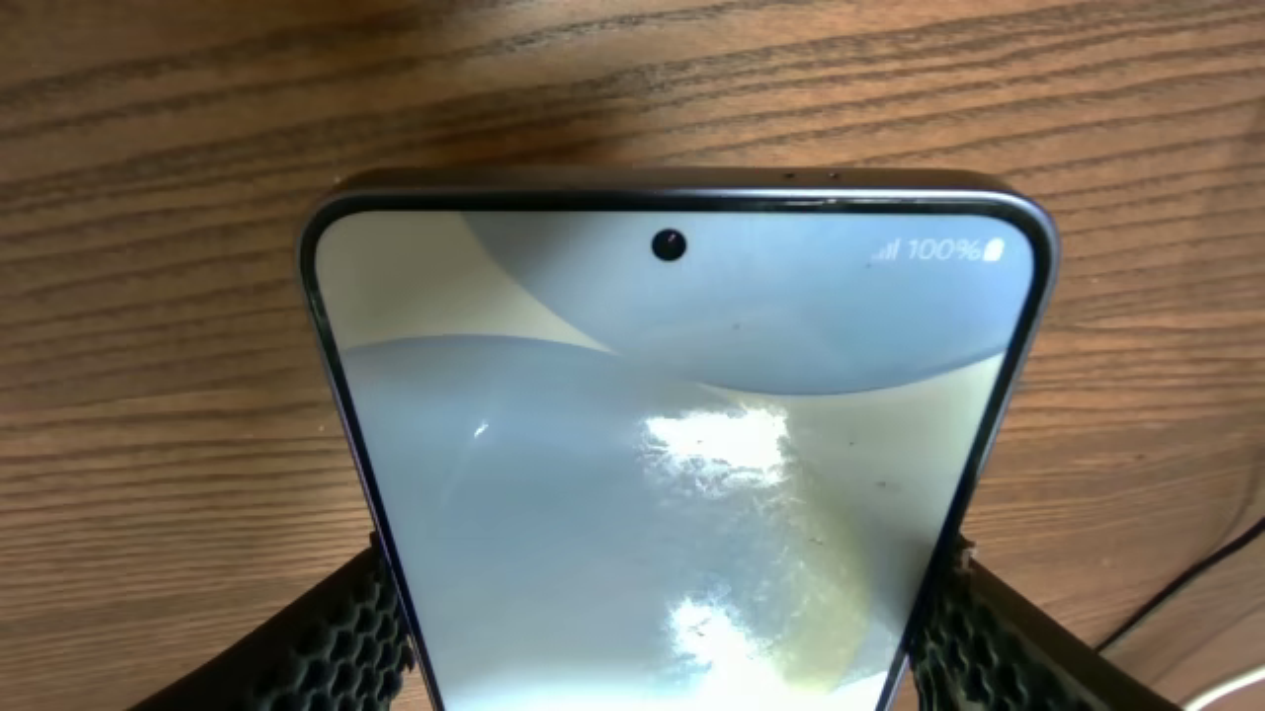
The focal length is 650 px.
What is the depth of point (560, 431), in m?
0.07
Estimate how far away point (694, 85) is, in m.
0.15
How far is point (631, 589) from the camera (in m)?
0.09
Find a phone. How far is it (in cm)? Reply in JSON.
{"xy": [674, 364], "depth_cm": 6.9}
